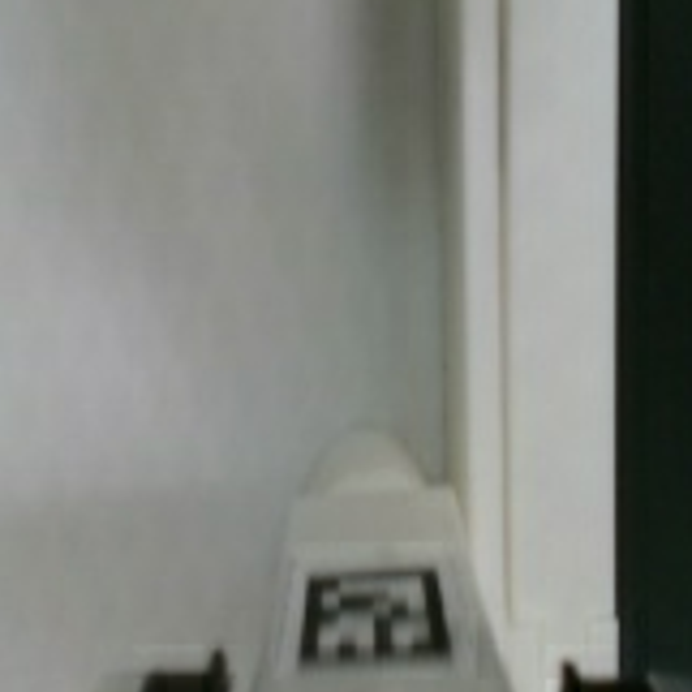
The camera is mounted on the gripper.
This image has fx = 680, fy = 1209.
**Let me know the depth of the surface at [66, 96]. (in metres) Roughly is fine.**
0.15 m.

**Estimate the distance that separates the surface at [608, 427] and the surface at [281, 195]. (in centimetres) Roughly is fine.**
7 cm.

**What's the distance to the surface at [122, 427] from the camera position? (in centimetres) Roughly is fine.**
16 cm.

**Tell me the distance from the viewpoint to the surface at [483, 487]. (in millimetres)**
132 mm.

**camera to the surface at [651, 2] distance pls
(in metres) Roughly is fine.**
0.16 m.

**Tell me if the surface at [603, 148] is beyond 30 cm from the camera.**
No.

